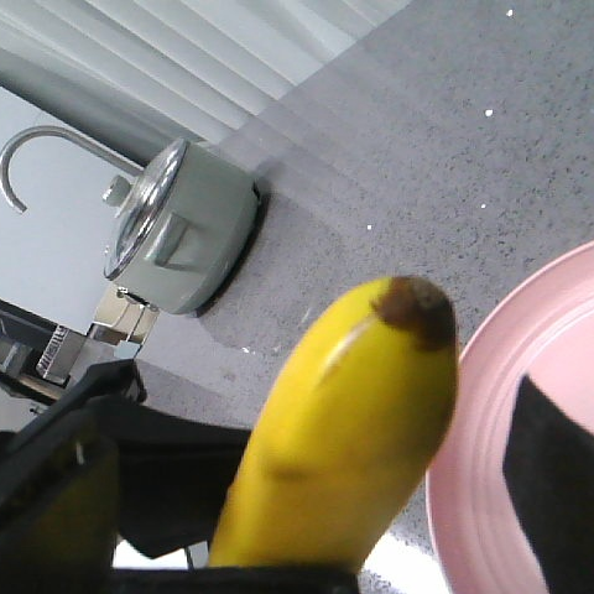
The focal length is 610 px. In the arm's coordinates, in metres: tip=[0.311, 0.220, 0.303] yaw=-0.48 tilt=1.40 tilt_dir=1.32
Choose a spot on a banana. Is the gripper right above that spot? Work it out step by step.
Banana: pixel (349, 432)
Going straight down, the gripper lands at: (340, 464)
Offset right in the picture ≈ 0.005 m
Offset up in the picture ≈ 0.004 m
Picture right, in the arm's axes = (cos(yaw), sin(yaw)) = (cos(-0.48), sin(-0.48)) = (0.887, -0.462)
Picture up, in the arm's axes = (-sin(yaw), cos(yaw)) = (0.462, 0.887)
Move = offset right × picture right + offset up × picture up = 0.005 × (0.887, -0.462) + 0.004 × (0.462, 0.887) = (0.006, 0.001) m
Goal = tip + move = (0.311, 0.220) + (0.006, 0.001) = (0.317, 0.221) m
Distance to move = √(0.006² + 0.001²) = 0.006 m
Lined up (within 0.02 m)? 0.006 < 0.02, so yes
